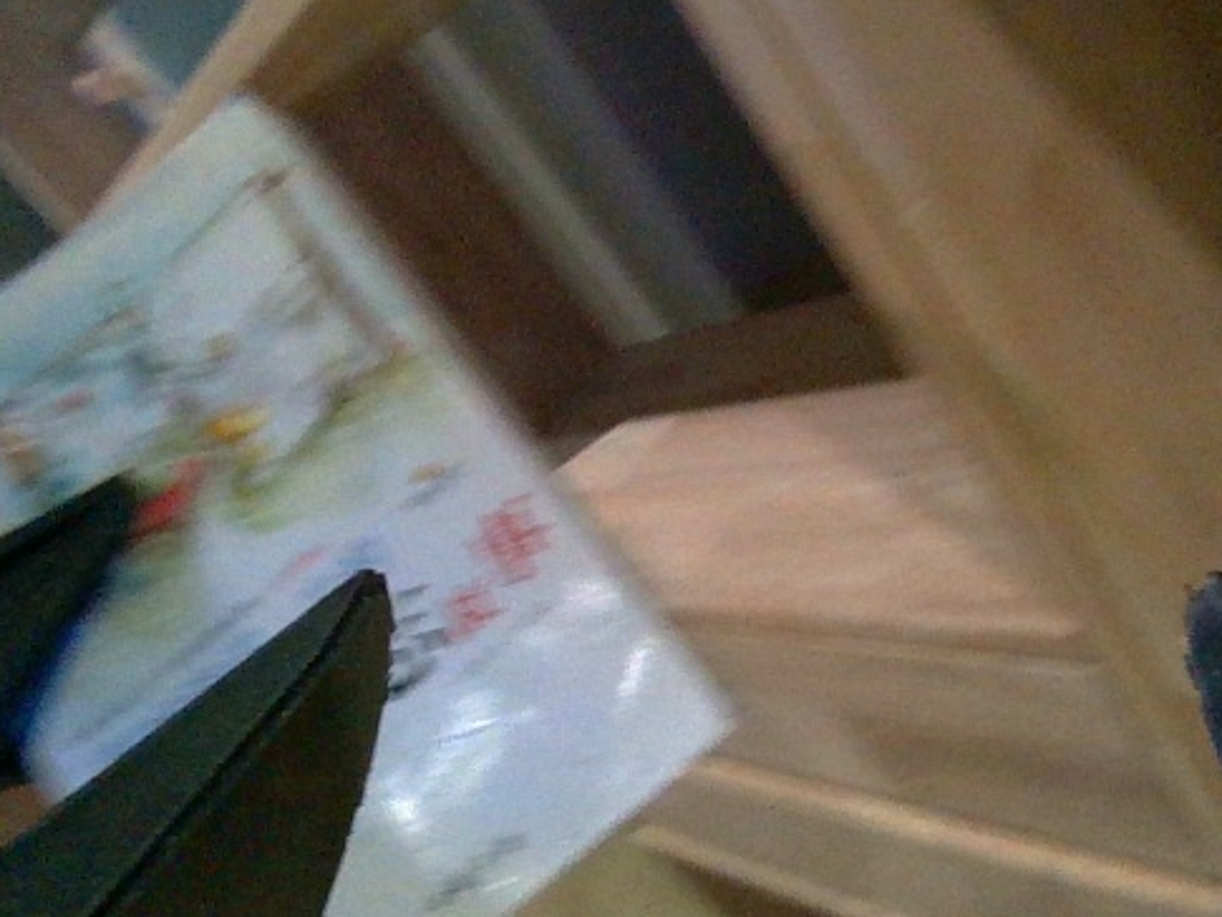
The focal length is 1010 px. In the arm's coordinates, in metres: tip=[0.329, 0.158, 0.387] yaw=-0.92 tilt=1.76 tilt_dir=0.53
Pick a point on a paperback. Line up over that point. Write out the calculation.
Paperback: at (351, 527)
Spot straight below the gripper: below the image
Gap right in the image ~ -0.098 m
Gap up in the image ~ 0.115 m
Image right, in the arm's axes = (cos(yaw), sin(yaw)) = (cos(-0.92), sin(-0.92)) = (0.606, -0.796)
Image up, in the arm's axes = (-sin(yaw), cos(yaw)) = (0.796, 0.606)
Move = gap right * image right + gap up * image up = -0.098 * (0.606, -0.796) + 0.115 * (0.796, 0.606) = (0.032, 0.148) m
Target = tip + move = (0.329, 0.158) + (0.032, 0.148) = (0.361, 0.306) m
Length of the move = sqrt(0.032**2 + 0.148**2) = 0.151 m
Lined up before moving (within 0.02 m)? 0.151 >= 0.02, so no
